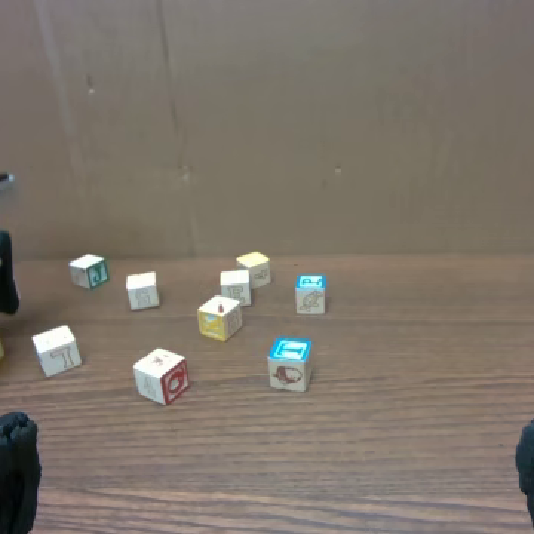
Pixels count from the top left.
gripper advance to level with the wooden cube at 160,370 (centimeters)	23.8
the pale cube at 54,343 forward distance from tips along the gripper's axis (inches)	11.2
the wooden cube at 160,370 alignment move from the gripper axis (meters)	left: 0.103, then down: 0.161
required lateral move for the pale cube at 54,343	left
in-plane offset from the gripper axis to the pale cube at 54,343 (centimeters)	left: 21.0, then down: 16.8
